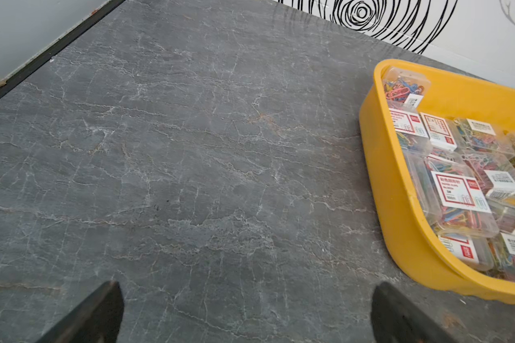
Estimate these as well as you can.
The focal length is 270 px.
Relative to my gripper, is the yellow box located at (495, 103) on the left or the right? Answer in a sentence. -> Measured against the claw, the yellow box lies right.
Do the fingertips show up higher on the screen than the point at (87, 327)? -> Yes.
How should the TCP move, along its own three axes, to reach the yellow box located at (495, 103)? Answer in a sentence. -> Shift 0.333 m right, 0.041 m down and 0.282 m forward.
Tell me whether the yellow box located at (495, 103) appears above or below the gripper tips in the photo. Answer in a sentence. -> The yellow box located at (495, 103) appears above the gripper tips in the photo.
